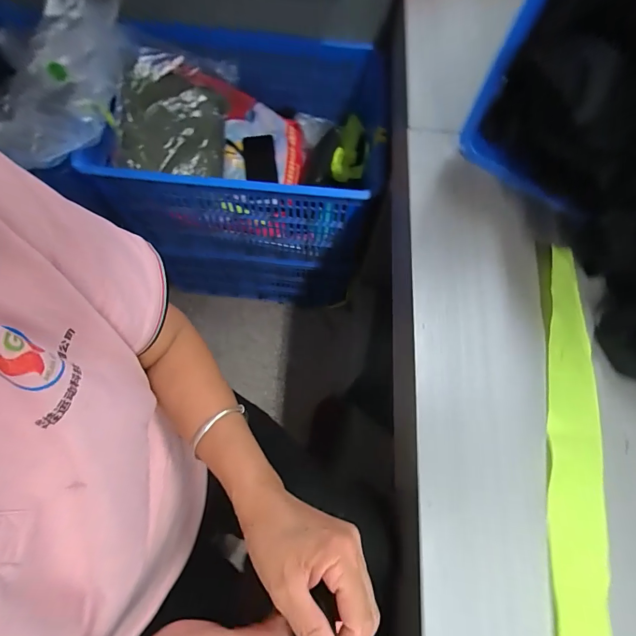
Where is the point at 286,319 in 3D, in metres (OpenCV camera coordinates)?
(-0.106, 0.006, 1.263)

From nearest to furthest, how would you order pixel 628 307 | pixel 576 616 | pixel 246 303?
pixel 576 616 < pixel 628 307 < pixel 246 303

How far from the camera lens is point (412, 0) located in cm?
73.2

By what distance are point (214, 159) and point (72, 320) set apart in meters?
0.724

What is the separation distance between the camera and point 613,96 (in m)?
0.372

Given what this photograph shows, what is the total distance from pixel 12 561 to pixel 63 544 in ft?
0.105

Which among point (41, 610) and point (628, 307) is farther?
point (628, 307)

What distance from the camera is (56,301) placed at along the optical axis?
23.5 cm

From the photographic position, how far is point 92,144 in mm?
719

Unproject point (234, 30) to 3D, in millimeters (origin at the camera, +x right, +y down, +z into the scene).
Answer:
(-181, -622, 816)

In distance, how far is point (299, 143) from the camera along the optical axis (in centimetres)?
98.5

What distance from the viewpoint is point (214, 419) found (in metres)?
0.345

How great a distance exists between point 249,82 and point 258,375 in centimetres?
78.7

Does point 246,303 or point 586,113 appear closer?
point 586,113

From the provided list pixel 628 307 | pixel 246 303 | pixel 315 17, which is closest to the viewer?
pixel 628 307

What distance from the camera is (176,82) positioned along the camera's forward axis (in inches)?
33.74

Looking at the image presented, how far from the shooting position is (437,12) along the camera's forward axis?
0.730 metres

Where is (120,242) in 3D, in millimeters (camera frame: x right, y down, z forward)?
(-169, -65, 323)

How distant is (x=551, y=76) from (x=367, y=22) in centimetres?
49.2

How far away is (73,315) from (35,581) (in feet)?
0.549

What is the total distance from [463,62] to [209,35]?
557mm

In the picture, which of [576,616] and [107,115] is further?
[107,115]

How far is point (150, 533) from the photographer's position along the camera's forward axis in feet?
1.131
